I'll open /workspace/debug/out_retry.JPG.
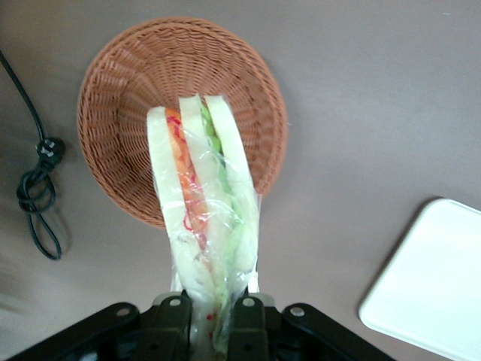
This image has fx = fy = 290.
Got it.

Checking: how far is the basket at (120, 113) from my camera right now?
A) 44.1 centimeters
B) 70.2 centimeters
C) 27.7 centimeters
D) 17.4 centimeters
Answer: A
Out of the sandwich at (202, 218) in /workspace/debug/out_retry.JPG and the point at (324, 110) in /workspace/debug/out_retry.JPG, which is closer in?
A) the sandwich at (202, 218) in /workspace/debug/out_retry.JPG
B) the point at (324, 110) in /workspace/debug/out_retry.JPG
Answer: A
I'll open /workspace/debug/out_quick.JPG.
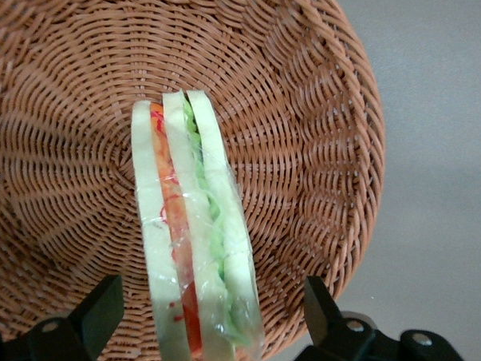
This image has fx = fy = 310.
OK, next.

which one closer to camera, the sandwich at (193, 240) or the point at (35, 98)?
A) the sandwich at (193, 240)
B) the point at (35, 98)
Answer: A
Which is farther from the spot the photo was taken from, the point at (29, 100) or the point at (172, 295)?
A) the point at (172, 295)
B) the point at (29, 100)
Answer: B
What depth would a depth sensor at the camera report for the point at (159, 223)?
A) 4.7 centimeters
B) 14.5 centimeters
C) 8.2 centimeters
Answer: B
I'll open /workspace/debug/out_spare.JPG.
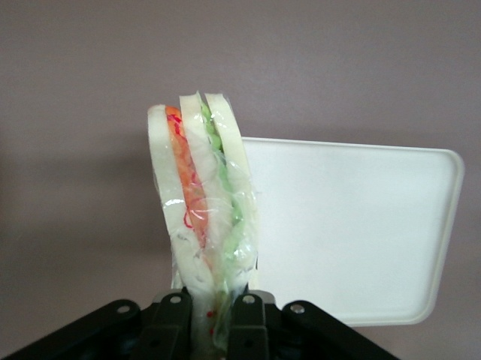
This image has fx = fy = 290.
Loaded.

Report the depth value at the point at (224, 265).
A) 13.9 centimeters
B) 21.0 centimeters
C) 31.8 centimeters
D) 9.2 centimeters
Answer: A
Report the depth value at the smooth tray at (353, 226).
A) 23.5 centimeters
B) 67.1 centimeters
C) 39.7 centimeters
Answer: C
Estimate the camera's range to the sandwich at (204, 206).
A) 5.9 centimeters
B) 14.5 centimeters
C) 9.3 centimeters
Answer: B
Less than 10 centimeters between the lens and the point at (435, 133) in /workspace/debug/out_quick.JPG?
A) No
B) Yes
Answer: A
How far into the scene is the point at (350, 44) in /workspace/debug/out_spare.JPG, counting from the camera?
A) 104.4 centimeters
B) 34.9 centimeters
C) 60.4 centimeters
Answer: B
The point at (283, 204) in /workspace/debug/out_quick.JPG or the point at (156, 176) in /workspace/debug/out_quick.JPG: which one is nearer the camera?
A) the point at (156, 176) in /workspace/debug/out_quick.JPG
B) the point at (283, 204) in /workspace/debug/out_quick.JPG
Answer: A
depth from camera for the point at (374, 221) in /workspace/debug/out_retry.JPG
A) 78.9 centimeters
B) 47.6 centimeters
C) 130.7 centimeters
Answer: B
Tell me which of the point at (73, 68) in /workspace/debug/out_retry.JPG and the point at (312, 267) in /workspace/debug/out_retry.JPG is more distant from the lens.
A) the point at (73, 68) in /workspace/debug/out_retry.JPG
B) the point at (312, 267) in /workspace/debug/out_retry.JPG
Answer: B
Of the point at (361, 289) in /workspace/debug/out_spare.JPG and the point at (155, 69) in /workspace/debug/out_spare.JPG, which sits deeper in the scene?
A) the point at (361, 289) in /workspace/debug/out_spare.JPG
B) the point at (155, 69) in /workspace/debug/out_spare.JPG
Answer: A
